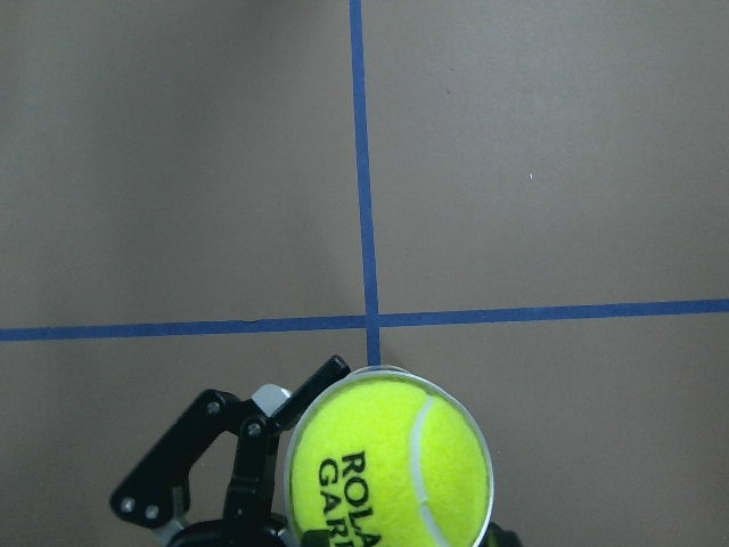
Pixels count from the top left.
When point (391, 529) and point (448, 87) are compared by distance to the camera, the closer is point (391, 529).
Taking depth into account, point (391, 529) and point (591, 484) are 0.27 metres apart.
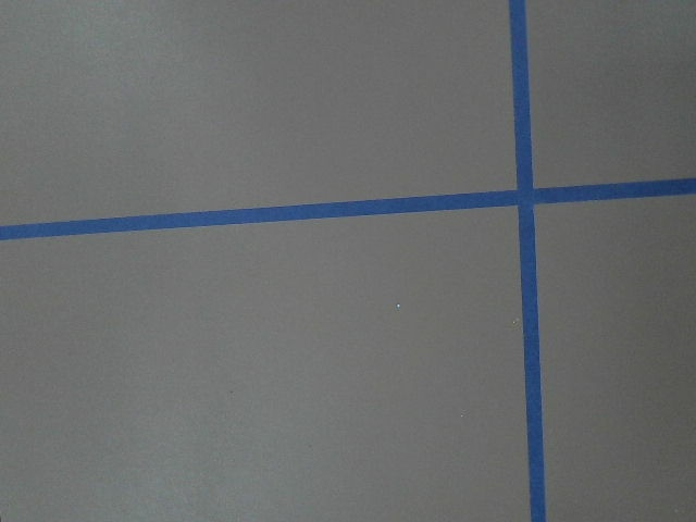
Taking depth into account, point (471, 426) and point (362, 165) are 0.19 metres apart.
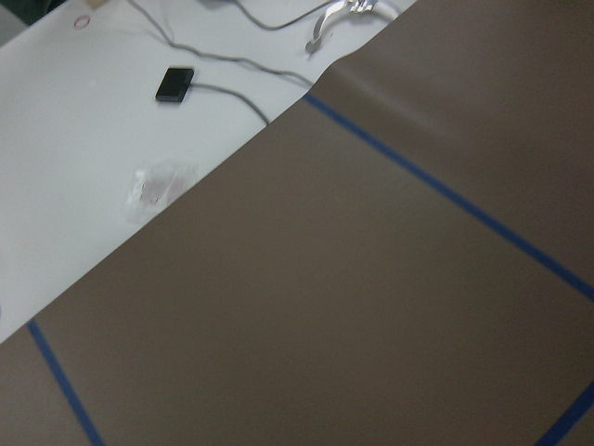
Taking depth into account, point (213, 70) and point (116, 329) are 0.45 metres apart.
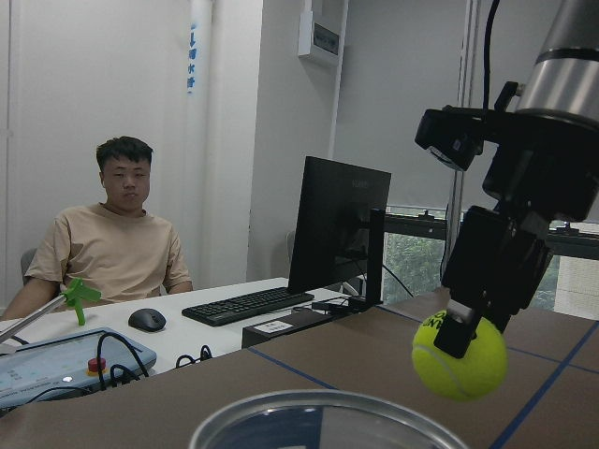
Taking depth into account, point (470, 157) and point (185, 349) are 0.79 metres apart.
